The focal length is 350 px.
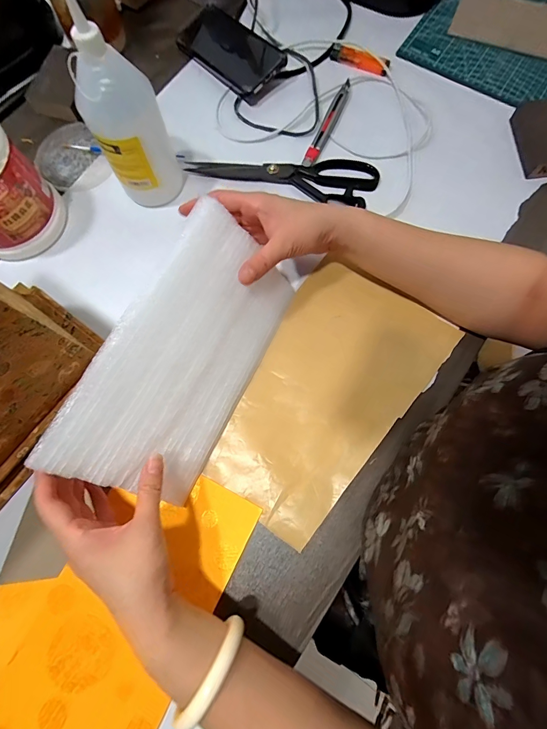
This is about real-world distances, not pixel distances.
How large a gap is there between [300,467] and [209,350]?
0.507 ft

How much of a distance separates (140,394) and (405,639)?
254 mm

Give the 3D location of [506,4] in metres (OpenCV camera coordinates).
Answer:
(0.340, -0.526, 0.511)

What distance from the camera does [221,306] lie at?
1.121 ft

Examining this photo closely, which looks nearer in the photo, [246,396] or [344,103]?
[246,396]

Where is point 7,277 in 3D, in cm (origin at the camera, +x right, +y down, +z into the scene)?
(-32.2, -10.5, 42.4)

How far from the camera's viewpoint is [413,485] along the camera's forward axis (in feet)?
0.915

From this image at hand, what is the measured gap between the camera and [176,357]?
0.316m

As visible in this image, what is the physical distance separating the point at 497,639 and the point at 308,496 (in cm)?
20.5

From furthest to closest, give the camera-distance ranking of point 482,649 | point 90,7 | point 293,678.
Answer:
1. point 90,7
2. point 293,678
3. point 482,649

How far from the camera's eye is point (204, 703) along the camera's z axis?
25.6cm

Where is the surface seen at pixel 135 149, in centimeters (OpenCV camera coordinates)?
(-14.3, -22.4, 36.5)

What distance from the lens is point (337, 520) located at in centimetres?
35.6

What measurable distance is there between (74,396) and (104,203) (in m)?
0.298

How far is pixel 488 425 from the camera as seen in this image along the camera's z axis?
23.8cm

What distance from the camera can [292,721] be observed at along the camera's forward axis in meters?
0.263

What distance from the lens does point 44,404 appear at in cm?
34.3

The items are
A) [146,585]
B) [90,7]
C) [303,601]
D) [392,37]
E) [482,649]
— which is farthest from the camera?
[392,37]

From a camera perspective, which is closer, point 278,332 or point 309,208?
point 309,208

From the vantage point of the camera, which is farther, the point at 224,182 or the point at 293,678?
the point at 224,182

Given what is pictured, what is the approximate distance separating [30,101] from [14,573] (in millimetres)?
587

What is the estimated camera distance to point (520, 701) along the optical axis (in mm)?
154

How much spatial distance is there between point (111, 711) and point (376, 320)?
0.453 m
